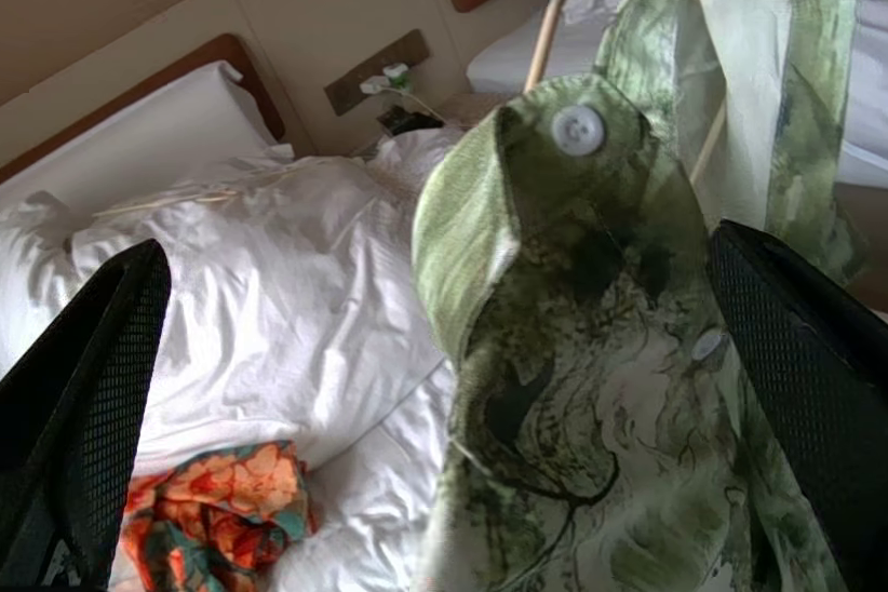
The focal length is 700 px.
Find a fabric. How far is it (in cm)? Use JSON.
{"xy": [218, 513], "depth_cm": 83.8}
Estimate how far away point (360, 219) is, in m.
1.04
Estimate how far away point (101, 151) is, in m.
1.39
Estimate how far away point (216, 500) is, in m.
0.85
